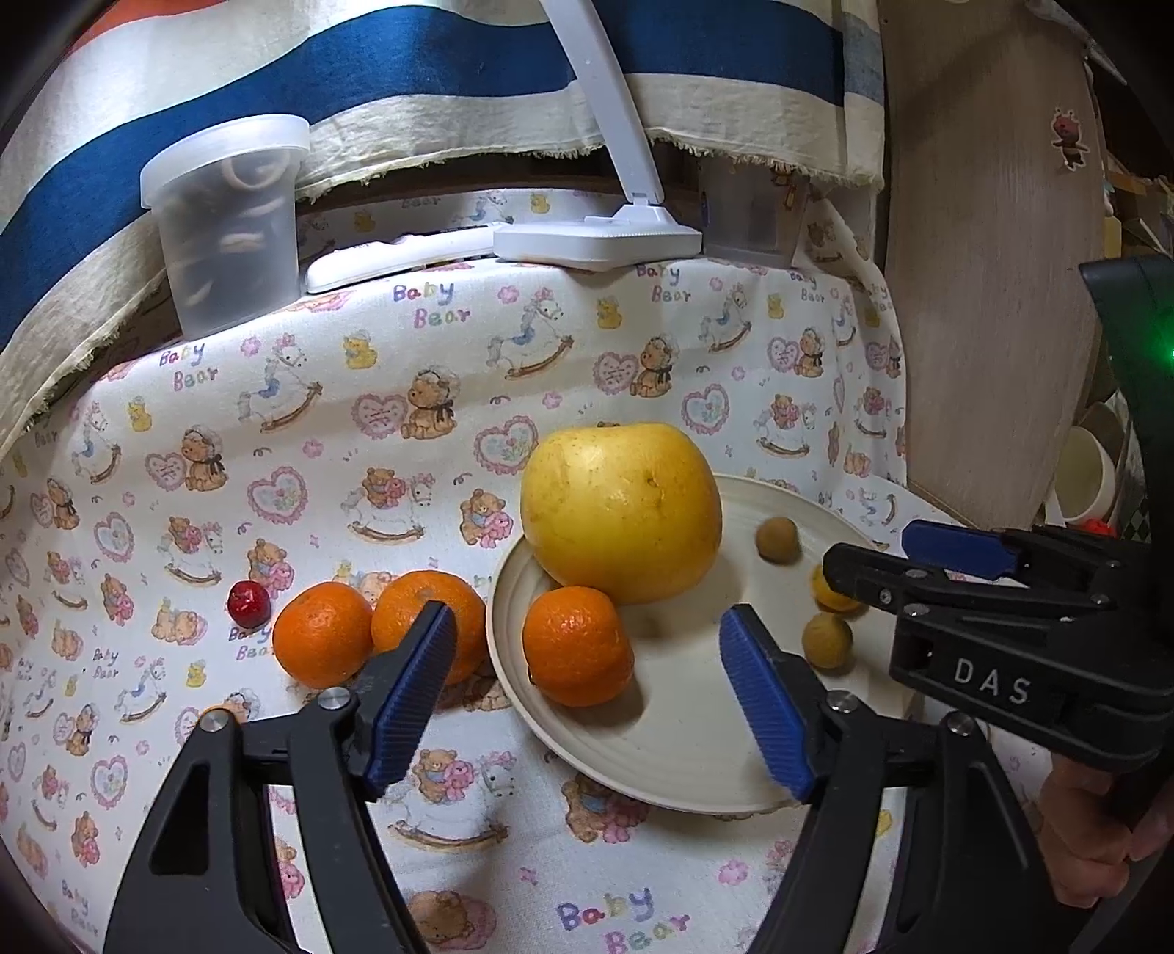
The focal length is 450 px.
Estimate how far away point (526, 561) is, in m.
0.212
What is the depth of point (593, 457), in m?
0.166
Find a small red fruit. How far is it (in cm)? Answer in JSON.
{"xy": [247, 602], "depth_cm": 18.3}
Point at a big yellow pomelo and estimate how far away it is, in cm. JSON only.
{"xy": [621, 511], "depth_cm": 16.1}
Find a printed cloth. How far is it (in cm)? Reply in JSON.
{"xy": [352, 439], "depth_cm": 20.9}
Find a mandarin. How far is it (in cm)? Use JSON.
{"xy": [577, 646], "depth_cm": 14.6}
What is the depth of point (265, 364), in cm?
17.0
